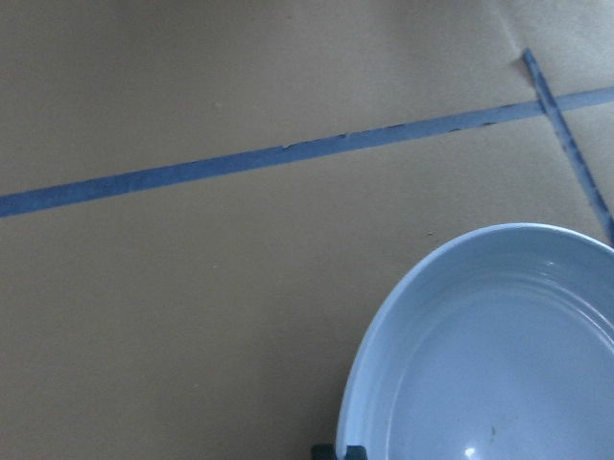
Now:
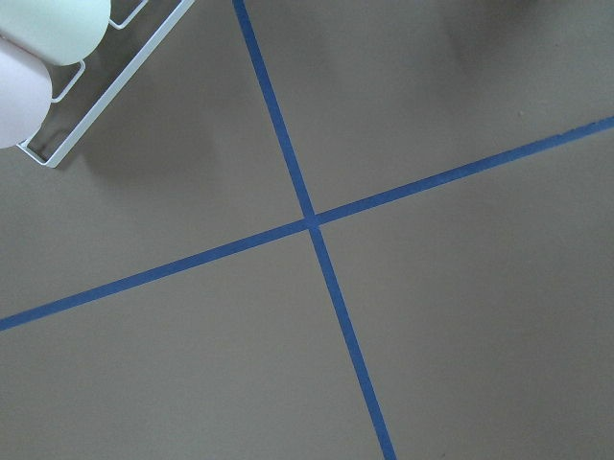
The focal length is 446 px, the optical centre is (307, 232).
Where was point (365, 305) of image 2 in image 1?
out of view
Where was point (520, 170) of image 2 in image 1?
[139, 214]
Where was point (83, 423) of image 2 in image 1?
out of view
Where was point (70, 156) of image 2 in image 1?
out of view
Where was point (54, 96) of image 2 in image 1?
out of view
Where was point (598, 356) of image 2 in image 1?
out of view
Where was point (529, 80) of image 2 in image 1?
[174, 75]
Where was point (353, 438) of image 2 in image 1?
out of view
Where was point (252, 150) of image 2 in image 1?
out of view
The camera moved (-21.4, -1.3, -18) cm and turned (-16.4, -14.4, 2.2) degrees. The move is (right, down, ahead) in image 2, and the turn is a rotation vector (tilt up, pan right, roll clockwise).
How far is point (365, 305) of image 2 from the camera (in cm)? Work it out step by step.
Same point in image 1: out of view, so can't triangulate
Depth by eye ≈ 39.2 cm
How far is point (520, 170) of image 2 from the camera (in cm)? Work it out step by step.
Same point in image 1: (139, 214)
Lens distortion: small
With the camera's turn undone = (139, 214) rotated by (16.4, 14.4, -2.2) degrees = (251, 90)
Shift in x = 251 - 520 = -269 px
Pixels from centre = 251 - 307 = -56 px
Depth = (focal length · move right - pixels from centre · move ahead) / shift = (446 · (-21.4) - (-56) · (-18)) / (-269) = (-9544.4 - 1008) / (-269) = -10552.4 / (-269) = 39.2 cm
